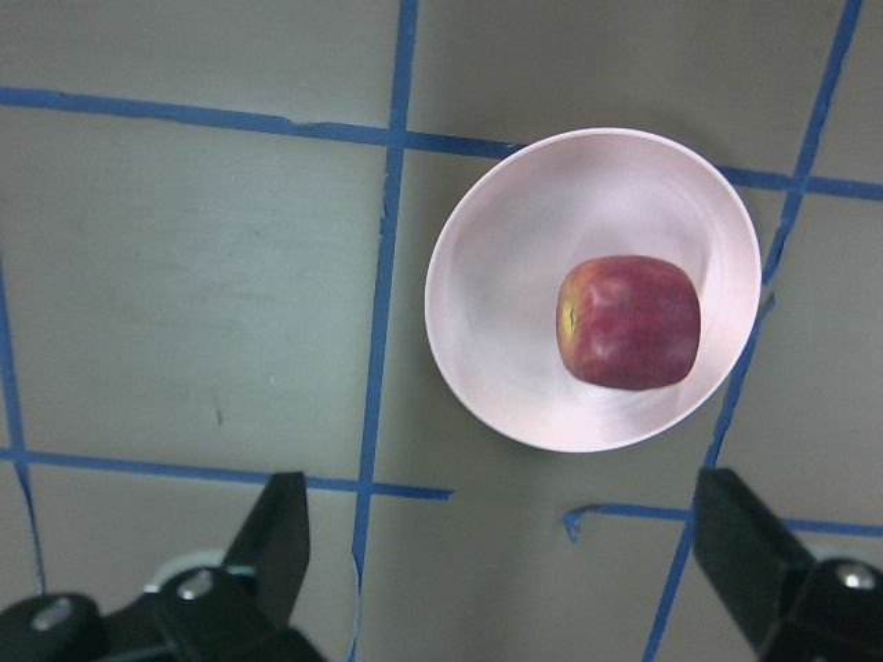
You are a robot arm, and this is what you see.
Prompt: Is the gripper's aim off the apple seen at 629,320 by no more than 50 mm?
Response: no

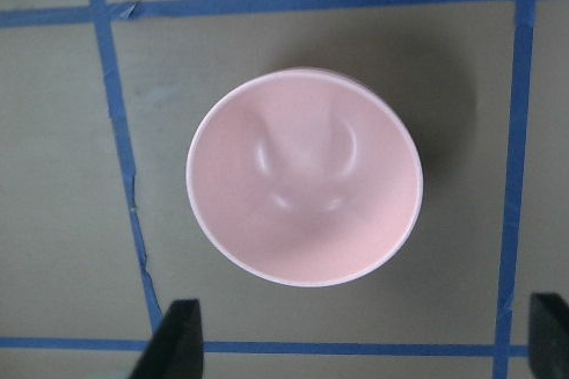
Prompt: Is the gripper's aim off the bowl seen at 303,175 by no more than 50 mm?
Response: yes

